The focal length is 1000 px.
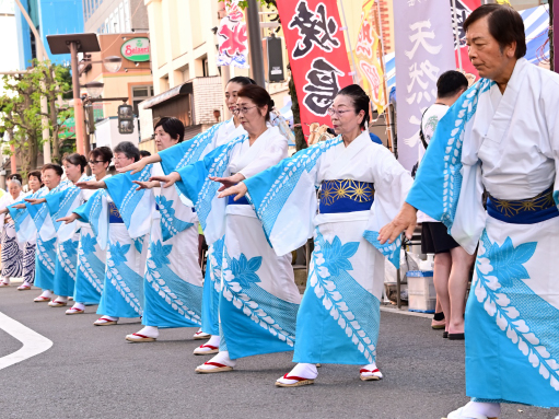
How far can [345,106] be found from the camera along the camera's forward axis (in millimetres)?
5896

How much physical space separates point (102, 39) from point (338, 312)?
40.6 meters

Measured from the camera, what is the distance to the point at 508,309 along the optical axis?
4172 mm

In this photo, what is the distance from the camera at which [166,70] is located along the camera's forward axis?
3626 cm

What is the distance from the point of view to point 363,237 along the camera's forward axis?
5.78m

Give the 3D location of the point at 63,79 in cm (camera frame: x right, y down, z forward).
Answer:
(-1081, -653, 5058)

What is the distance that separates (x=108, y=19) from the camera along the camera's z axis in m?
49.3

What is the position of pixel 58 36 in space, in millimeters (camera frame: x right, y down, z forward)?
(-4660, -3645, 21282)

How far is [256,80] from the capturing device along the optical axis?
13.3 m

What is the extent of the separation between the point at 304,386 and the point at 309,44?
6.40 metres

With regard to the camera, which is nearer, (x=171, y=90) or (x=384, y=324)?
(x=384, y=324)

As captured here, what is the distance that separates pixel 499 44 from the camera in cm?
420

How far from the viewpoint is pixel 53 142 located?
3318 cm

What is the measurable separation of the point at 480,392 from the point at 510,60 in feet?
4.59

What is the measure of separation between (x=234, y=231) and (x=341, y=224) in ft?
3.37

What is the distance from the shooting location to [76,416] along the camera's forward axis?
16.6 feet

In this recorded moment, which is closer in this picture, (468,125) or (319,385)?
(468,125)

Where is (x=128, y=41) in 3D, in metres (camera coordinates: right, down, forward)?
(-6.42, -7.16, 42.87)

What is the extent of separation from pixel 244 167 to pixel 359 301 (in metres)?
1.39

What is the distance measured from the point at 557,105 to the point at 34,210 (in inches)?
437

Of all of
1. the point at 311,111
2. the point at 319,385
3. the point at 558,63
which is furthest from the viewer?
the point at 311,111

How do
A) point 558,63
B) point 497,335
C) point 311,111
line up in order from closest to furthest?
point 497,335
point 558,63
point 311,111

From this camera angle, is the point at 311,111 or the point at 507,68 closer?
the point at 507,68
